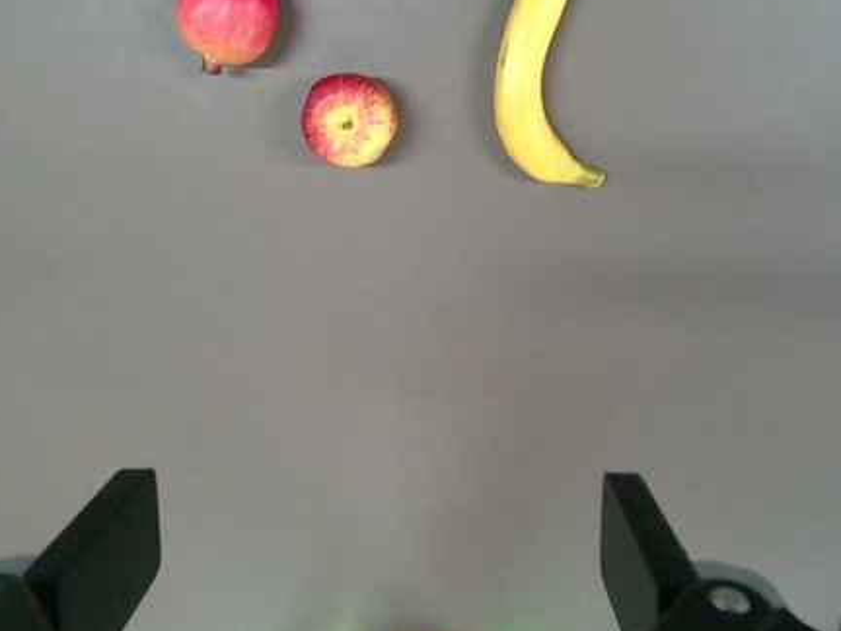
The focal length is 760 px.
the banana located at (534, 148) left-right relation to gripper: Right
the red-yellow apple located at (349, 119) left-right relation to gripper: Left
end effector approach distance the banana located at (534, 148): 43.1 cm
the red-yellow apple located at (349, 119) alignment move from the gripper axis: Left by 4.8 cm / up by 10.6 cm
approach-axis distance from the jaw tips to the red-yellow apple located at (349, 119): 41.3 cm
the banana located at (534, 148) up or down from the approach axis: Up
